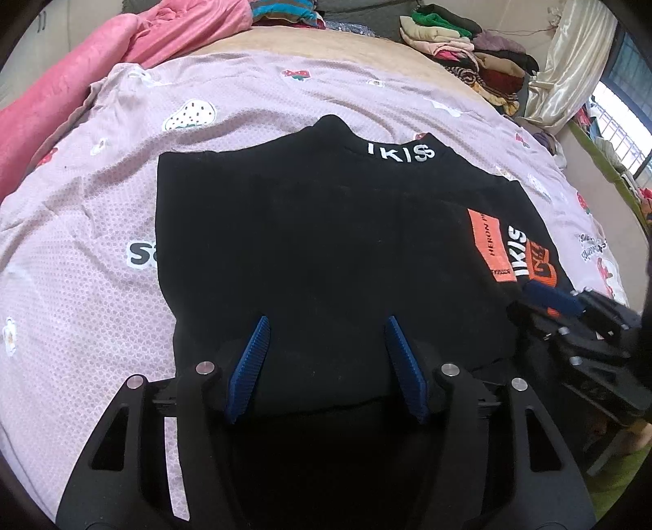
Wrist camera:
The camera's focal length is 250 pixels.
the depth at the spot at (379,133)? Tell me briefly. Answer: The range from the camera to the spot at (379,133) is 261 mm.
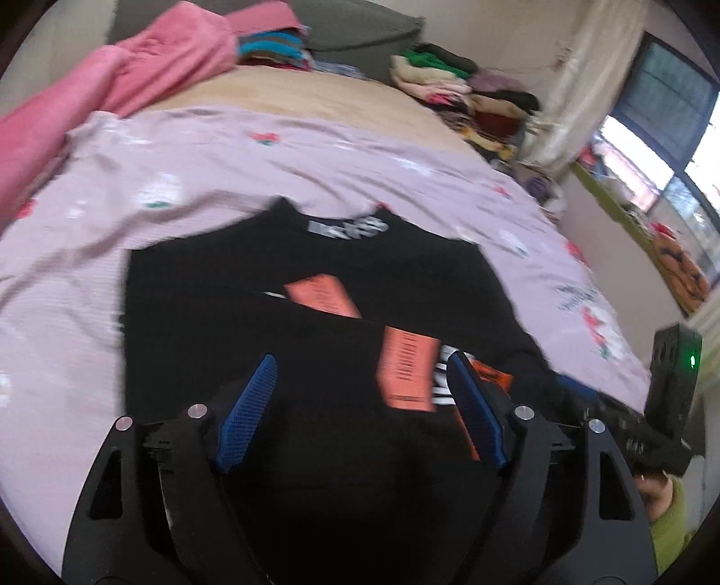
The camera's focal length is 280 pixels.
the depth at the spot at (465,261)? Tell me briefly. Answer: The range from the camera to the spot at (465,261) is 341 mm.
